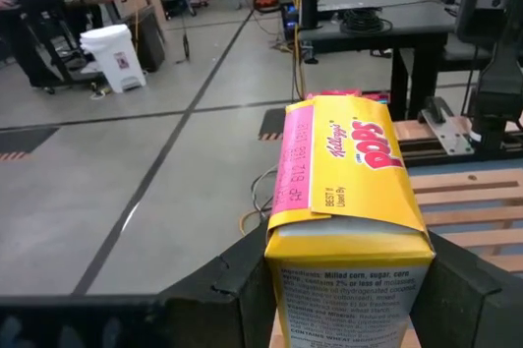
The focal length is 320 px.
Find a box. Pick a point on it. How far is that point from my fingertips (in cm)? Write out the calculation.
Where the fingertips would meet: at (339, 229), depth: about 11.0 cm
Box: at (349, 251), depth: about 7.2 cm
Forward = object depth - fingertip depth = 7.2 - 11.0 = -3.8 cm
Right of the fingertips: about -0.1 cm
Down from the fingertips: about -0.2 cm
Distance = sqrt(forward^2 + right^2 + down^2) = sqrt((-3.8)^2 + (-0.1)^2 + (-0.2)^2) = 3.8 cm
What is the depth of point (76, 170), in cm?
234.3
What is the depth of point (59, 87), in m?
3.755
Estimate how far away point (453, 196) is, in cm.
31.4
